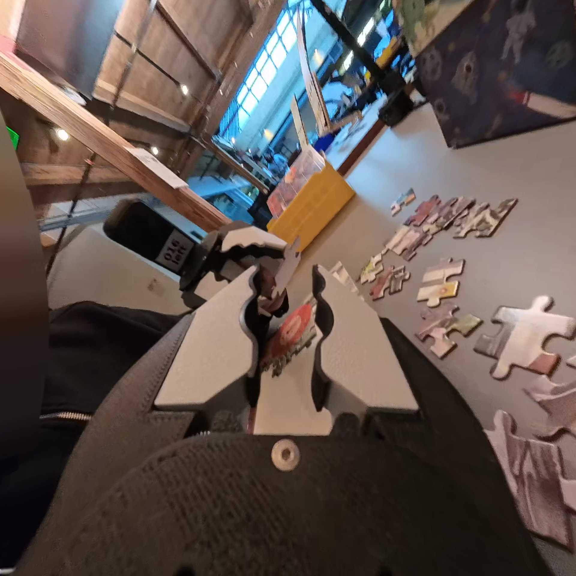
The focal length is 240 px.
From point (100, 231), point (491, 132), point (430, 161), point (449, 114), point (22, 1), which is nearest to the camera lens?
point (491, 132)

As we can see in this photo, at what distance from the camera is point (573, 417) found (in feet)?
0.31

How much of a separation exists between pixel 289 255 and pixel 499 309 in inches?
5.06

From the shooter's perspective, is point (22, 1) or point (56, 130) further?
point (56, 130)

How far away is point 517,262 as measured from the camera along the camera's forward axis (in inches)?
5.89

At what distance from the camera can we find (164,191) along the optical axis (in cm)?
188.9

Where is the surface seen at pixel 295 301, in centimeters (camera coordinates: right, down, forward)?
(1.4, 2.4, 44.5)

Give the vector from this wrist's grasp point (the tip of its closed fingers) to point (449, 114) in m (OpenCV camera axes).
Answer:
(0.181, -0.179, 0.118)

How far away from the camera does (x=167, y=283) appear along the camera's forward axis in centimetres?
395.0

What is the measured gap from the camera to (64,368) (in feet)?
1.08

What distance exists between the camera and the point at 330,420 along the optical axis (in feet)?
0.65

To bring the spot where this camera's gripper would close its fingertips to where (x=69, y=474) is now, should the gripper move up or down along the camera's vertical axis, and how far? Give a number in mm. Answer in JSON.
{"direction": "down", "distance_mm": 53}

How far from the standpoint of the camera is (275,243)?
17.5 centimetres

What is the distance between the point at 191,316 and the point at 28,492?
296mm

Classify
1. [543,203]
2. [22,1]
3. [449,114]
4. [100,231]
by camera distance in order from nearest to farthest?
[543,203] < [449,114] < [22,1] < [100,231]

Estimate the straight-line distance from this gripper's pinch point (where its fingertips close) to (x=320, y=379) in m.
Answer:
0.09

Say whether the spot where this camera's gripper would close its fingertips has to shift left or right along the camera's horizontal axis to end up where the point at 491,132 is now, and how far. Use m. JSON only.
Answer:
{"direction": "right", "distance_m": 0.201}

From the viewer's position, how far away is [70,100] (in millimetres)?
1735

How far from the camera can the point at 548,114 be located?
18.8 cm

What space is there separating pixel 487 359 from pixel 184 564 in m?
0.16

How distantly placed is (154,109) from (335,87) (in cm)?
324.7

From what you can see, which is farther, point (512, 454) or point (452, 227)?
point (452, 227)

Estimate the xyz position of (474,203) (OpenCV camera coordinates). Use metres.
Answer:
(0.163, -0.074, 0.211)

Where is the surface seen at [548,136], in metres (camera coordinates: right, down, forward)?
(0.202, -0.117, 0.188)

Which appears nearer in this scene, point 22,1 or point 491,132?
point 491,132

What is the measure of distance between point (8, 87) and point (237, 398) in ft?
9.24
